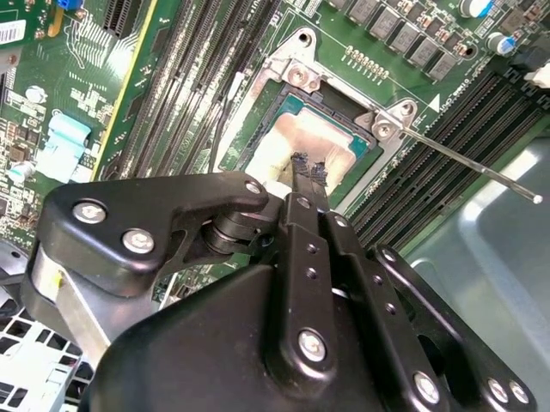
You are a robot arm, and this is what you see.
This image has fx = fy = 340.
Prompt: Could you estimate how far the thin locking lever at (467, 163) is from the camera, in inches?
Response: 4.5 inches.

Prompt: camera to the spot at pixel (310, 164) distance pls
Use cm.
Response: 16.2 centimetres.

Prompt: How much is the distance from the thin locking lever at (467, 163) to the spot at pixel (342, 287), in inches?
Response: 2.4 inches.

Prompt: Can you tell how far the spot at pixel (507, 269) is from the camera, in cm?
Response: 15.0 centimetres.

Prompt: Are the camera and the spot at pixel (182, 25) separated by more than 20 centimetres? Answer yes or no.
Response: No.

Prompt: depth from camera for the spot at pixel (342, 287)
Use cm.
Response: 9.9 centimetres.

